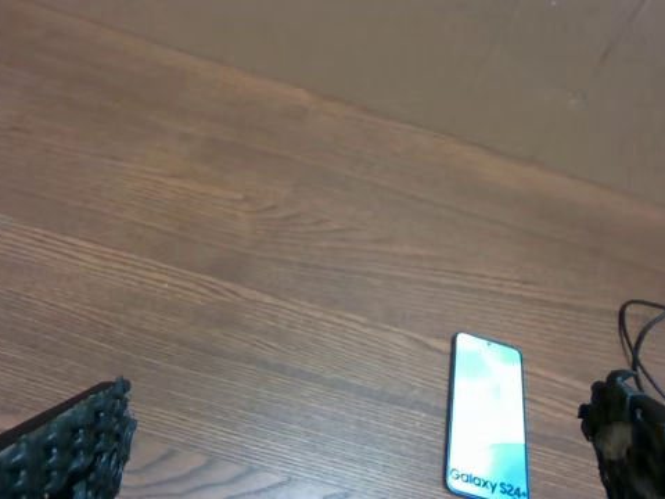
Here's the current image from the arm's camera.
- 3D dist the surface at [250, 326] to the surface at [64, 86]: 40.9 centimetres
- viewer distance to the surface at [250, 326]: 42.8 centimetres
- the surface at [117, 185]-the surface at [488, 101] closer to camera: the surface at [117, 185]
